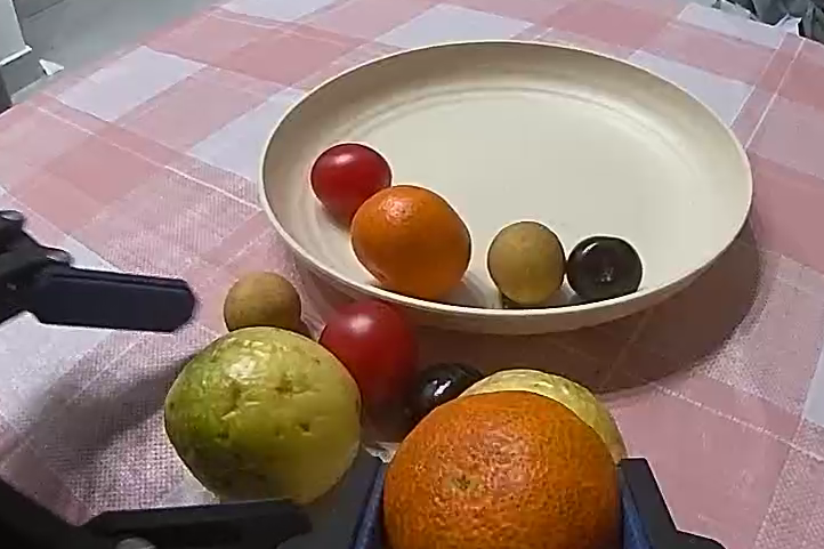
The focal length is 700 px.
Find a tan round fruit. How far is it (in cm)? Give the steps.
Position in the image: (526, 264)
Edges: (486, 264), (565, 264)
Size in the image = 565 - 486 = 79 px
Physical size ≈ 2.6 cm
Distance = focal length * physical size / size in the image = 700 * 2.6 / 79 = 23.0 cm
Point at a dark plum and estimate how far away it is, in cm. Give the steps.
Position in the image: (604, 267)
Edges: (566, 277), (639, 258)
Size in the image = sqrt((639 - 566)^2 + (277 - 258)^2) = 75 px
Physical size ≈ 2.6 cm
Distance = focal length * physical size / size in the image = 700 * 2.6 / 75 = 24.3 cm
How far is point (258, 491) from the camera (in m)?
0.16
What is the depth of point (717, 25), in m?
0.46
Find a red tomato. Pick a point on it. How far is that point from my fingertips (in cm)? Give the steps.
Where the fingertips would meet: at (503, 499), depth ≈ 12.9 cm
Red tomato: at (349, 178), depth ≈ 26.7 cm
Forward = object depth - fingertip depth = 26.7 - 12.9 = 13.8 cm
Right of the fingertips ≈ -5.9 cm
Down from the fingertips ≈ -8.7 cm
Straight-line distance = sqrt(forward^2 + right^2 + down^2) = sqrt(13.8^2 + (-5.9)^2 + (-8.7)^2) = 17.3 cm
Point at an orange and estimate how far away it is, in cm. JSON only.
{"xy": [410, 241], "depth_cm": 22.3}
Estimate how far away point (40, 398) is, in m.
0.21
